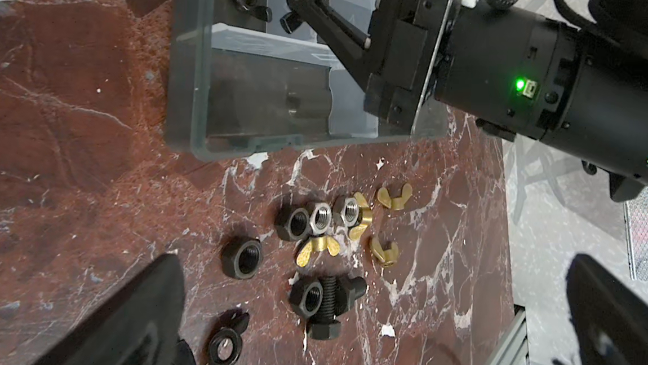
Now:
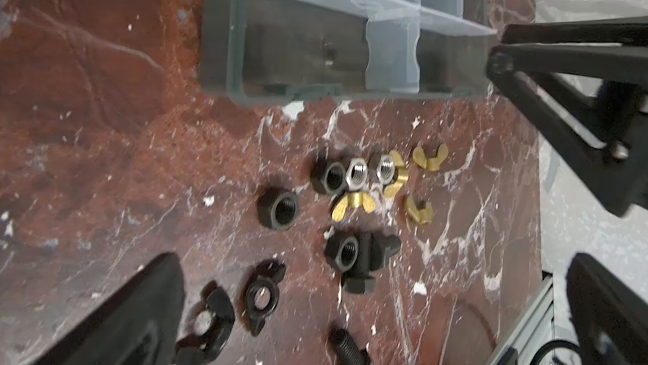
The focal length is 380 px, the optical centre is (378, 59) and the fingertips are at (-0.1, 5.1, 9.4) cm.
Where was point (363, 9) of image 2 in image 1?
[324, 61]
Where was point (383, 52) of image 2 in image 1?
[346, 97]
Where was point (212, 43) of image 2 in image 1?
[178, 101]
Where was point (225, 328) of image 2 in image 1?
out of view
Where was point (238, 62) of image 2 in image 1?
[202, 119]
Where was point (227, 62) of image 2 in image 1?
[192, 121]
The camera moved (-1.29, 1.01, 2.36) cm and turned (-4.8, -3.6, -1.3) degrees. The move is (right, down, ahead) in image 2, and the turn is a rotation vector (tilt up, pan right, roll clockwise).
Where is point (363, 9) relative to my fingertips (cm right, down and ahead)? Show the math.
Same point in image 1: (324, 61)
Lens distortion: small, but non-square pixels can throw off triangulation
Estimated depth ~ 30.2 cm
Right of the camera ~ -1.2 cm
Down from the camera ~ -3.7 cm
Offset = (right, down, depth) - fingertips = (-1.2, -3.7, 30.2) - (-0.1, 5.1, 9.4) = (-1.1, -8.8, 20.8) cm
Between the fingers? no
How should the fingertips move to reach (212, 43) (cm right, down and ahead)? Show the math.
Same point in image 1: (178, 101)
Lens distortion: small, but non-square pixels can throw off triangulation
Estimated depth ~ 20.6 cm
Right of the camera = (x - centre x) * depth / focal length = (212 - 378) * 20.6 / 380 = -9.0 cm
Down from the camera = (y - centre y) * depth / focal length = (43 - 59) * 20.6 / 380 = -0.9 cm
Offset = (right, down, depth) - fingertips = (-9.0, -0.9, 20.6) - (-0.1, 5.1, 9.4) = (-8.9, -6.0, 11.2) cm
Between the fingers? no
